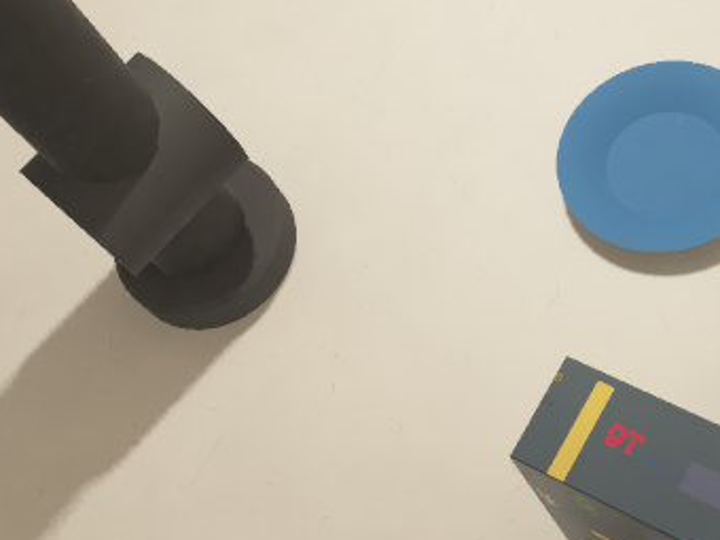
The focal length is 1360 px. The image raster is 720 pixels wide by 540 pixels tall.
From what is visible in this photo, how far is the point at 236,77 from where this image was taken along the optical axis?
1.097 metres

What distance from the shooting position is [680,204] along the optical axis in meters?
0.924

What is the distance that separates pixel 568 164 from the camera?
0.951m

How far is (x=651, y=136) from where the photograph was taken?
95.4 centimetres

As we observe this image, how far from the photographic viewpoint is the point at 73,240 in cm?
107.7

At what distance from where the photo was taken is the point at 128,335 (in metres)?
1.023

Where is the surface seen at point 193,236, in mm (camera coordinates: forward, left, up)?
(944, 112, 23)

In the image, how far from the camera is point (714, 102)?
3.091ft

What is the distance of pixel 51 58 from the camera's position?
0.781 meters

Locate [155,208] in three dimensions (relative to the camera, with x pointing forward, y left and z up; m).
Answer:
(0.885, 0.129, 0.039)

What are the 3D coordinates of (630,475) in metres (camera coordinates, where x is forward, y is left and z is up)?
(0.659, -0.133, -0.101)

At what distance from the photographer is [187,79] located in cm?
111.1
